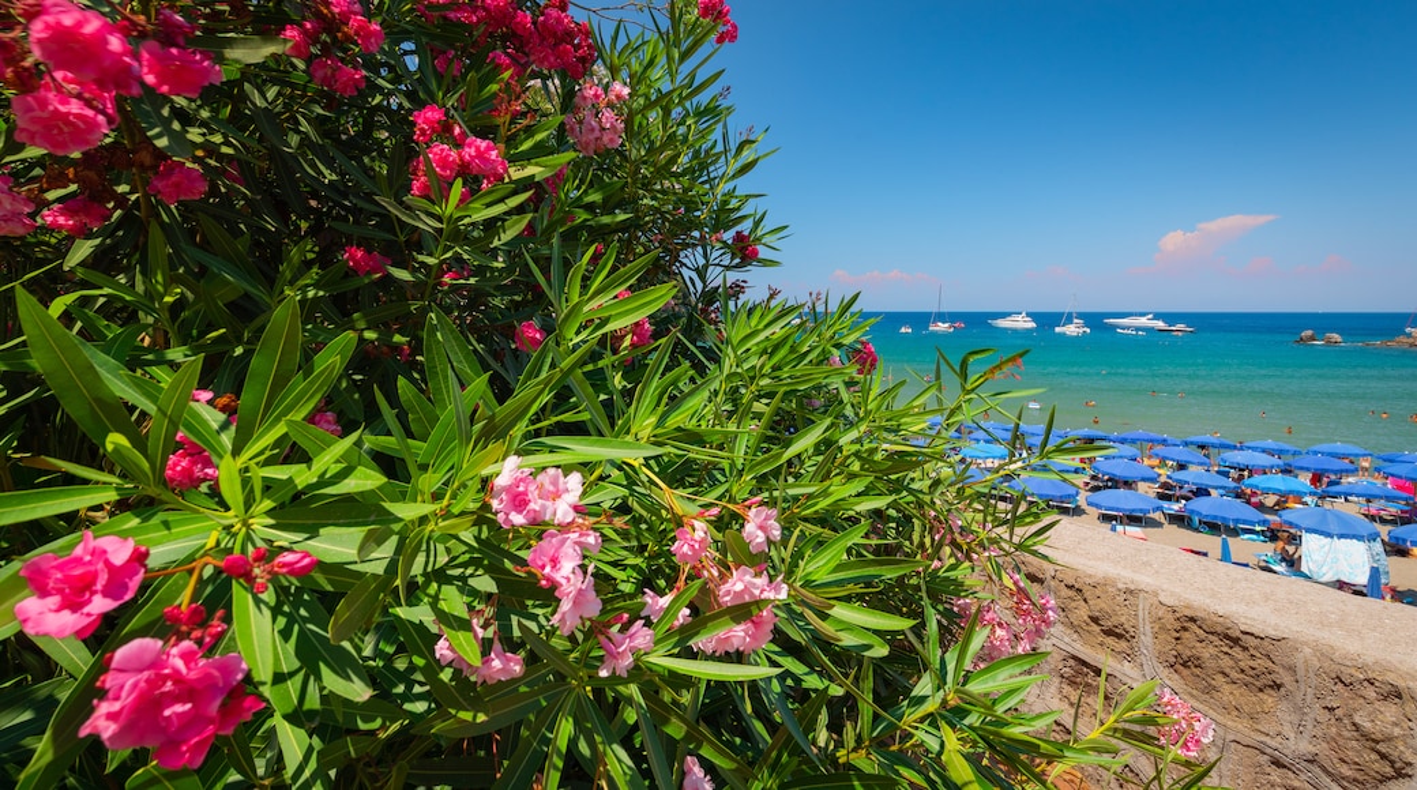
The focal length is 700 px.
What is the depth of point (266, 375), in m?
0.346
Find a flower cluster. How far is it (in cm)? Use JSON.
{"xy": [79, 586], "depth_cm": 26.8}
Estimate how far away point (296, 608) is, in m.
0.325
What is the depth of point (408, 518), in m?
0.314
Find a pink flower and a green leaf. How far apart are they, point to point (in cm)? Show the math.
Pink flower: at (170, 702), depth ≈ 26.3 cm
Green leaf: at (74, 377), depth ≈ 30.5 cm
Offset across the image ≈ 14.4 cm
Depth offset = 30.5 − 26.3 = 4.2 cm
Straight-line distance = √(offset across the image² + depth offset²) = √(14.4² + 4.2²) = 15.0 cm
